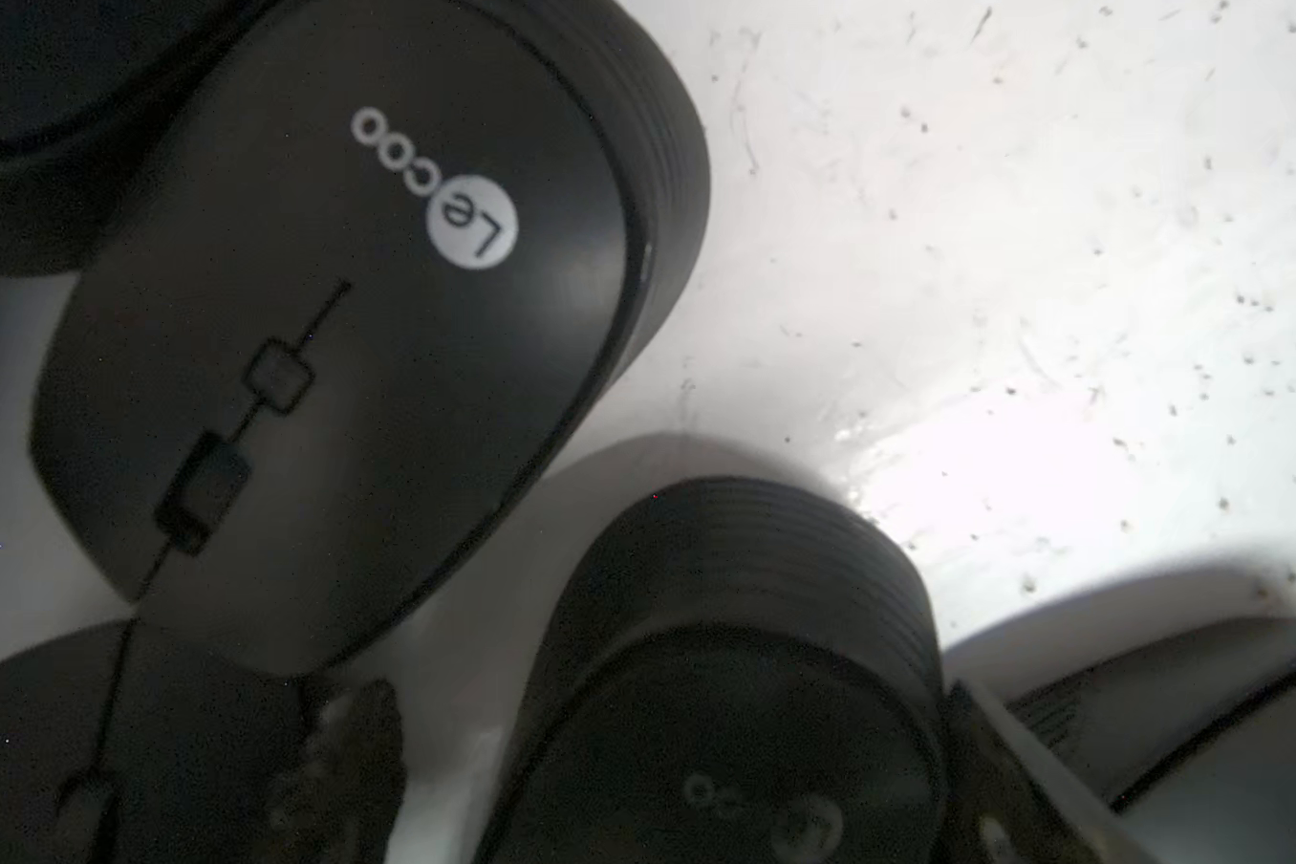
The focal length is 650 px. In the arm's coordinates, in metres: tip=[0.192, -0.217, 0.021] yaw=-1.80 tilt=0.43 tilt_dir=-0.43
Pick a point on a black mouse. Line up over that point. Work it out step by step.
Black mouse: at (381, 276)
Where the gripper would land: (654, 665)
Error right in the image ≈ -0.032 m
Error up in the image ≈ 0.058 m
Image right, in the arm's axes = (cos(yaw), sin(yaw)) = (cos(-1.80), sin(-1.80)) = (-0.227, -0.974)
Image up, in the arm's axes = (-sin(yaw), cos(yaw)) = (0.974, -0.227)
Move = error right × image right + error up × image up = -0.032 × (-0.227, -0.974) + 0.058 × (0.974, -0.227) = (0.064, 0.018) m
Goal = tip + move = (0.192, -0.217) + (0.064, 0.018) = (0.256, -0.199) m
Distance to move = √(0.064² + 0.018²) = 0.066 m
Lined up before the move (within 0.02 m)? 0.066 ≥ 0.02, so no
